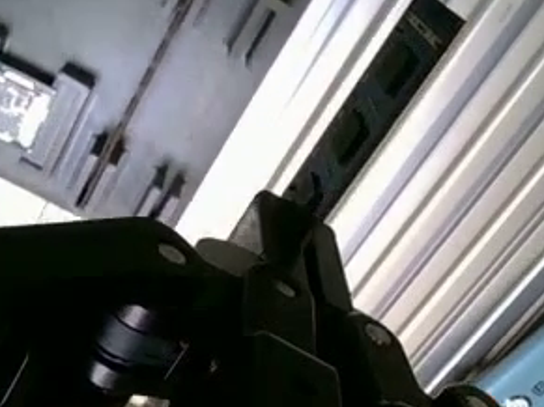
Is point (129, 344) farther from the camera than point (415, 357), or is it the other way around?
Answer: Point (415, 357)
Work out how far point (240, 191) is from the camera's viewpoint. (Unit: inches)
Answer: 16.2 inches
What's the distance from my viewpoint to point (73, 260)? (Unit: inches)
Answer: 3.9 inches
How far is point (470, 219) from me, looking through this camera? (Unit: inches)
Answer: 16.5 inches
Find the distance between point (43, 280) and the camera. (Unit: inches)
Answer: 3.6 inches
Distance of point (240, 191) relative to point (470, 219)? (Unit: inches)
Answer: 5.1 inches
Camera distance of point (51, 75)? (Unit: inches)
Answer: 14.8 inches
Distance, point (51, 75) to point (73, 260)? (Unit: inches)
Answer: 11.8 inches
